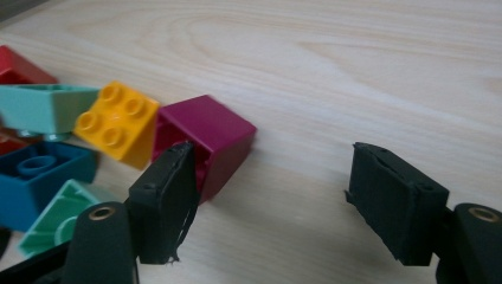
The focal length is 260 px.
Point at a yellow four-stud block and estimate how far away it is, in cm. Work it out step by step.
Position in the image: (118, 121)
Opposite edges: (105, 154), (138, 92)
Apparent span = √((138 - 105)² + (154 - 92)²) = 70 px
True span ≈ 3.1 cm
Distance = focal length · true span / apparent span = 260 · 3.1 / 70 = 11.5 cm
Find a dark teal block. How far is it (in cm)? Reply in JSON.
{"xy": [36, 178], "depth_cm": 10.2}
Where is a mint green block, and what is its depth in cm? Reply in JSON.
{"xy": [45, 107], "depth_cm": 10.9}
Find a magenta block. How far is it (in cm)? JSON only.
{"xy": [207, 139], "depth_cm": 8.7}
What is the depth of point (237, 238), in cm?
11.0
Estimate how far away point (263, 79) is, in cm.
13.5
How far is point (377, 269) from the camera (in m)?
0.098
